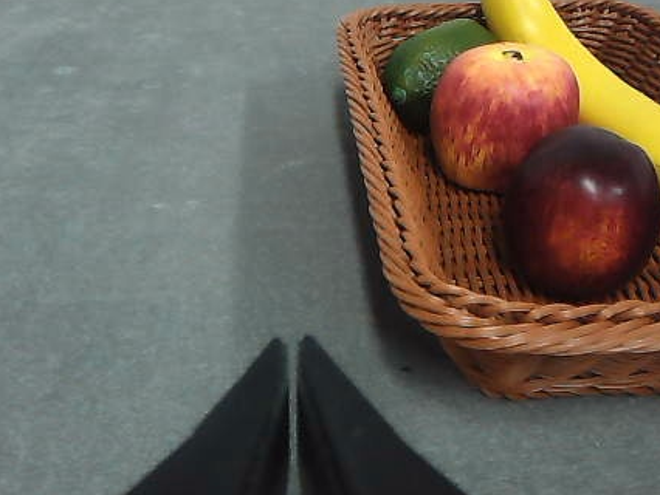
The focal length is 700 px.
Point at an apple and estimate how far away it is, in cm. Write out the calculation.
Pixel: (504, 95)
Edge pixels: (438, 161), (555, 53)
Apparent size = √((555 - 438)² + (161 - 53)²) = 159 px
Actual size ≈ 7.5 cm
Depth = focal length · actual size / apparent size = 700 · 7.5 / 159 = 33.0 cm
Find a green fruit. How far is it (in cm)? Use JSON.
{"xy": [417, 64], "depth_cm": 38.9}
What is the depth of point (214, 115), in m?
0.463
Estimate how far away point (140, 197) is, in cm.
38.1
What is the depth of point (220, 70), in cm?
52.5
